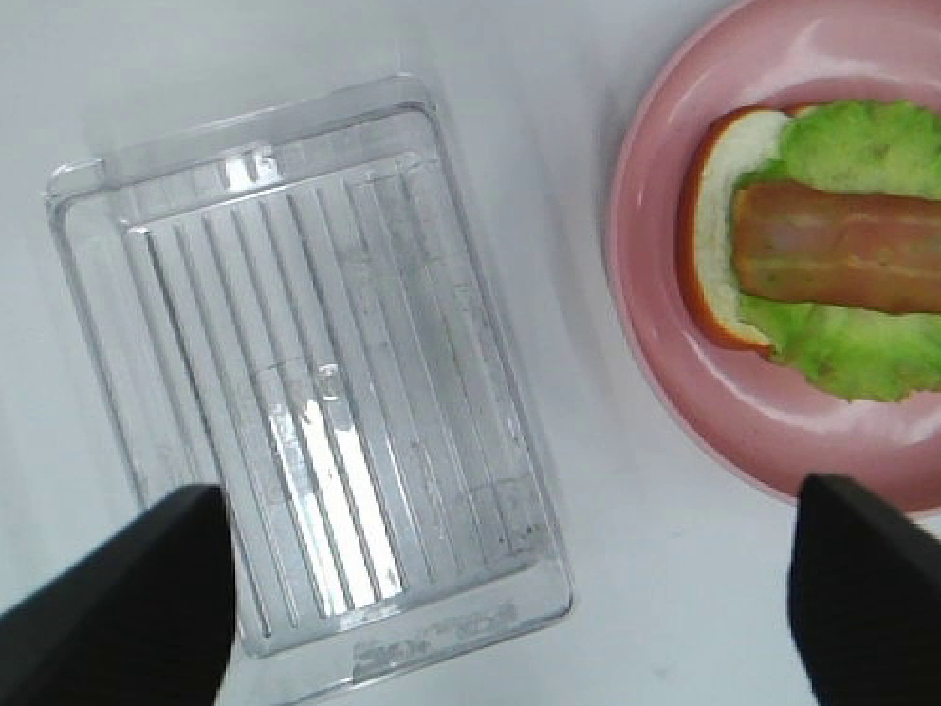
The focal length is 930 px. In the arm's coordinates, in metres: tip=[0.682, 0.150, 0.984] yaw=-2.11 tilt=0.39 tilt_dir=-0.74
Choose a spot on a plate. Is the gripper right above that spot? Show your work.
Plate: pixel (883, 33)
Where the gripper would land: (444, 391)
Offset right in the picture ≈ 0.172 m
Offset up in the picture ≈ 0.146 m
Picture right, in the arm's axes = (cos(yaw), sin(yaw)) = (cos(-2.11), sin(-2.11)) = (-0.513, -0.858)
Picture up, in the arm's axes = (-sin(yaw), cos(yaw)) = (0.858, -0.513)
Move = offset right × picture right + offset up × picture up = 0.172 × (-0.513, -0.858) + 0.146 × (0.858, -0.513) = (0.037, -0.222) m
New position = tip + move = (0.682, 0.150) + (0.037, -0.222) = (0.719, -0.072) m
Distance to move = √(0.037² + (-0.222)²) = 0.225 m
Lined up (within 0.02 m)? 0.225 ≥ 0.02, so no
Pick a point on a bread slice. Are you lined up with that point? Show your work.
Bread slice: pixel (738, 143)
Where the gripper would land: (444, 391)
Offset right in the picture ≈ 0.110 m
Offset up in the picture ≈ 0.098 m
Picture right, in the arm's axes = (cos(yaw), sin(yaw)) = (cos(-2.11), sin(-2.11)) = (-0.513, -0.858)
Picture up, in the arm's axes = (-sin(yaw), cos(yaw)) = (0.858, -0.513)
Move = offset right × picture right + offset up × picture up = 0.110 × (-0.513, -0.858) + 0.098 × (0.858, -0.513) = (0.028, -0.145) m
New position = tip + move = (0.682, 0.150) + (0.028, -0.145) = (0.710, 0.005) m
Distance to move = √(0.028² + (-0.145)²) = 0.148 m
Lined up (within 0.02 m)? 0.148 ≥ 0.02, so no
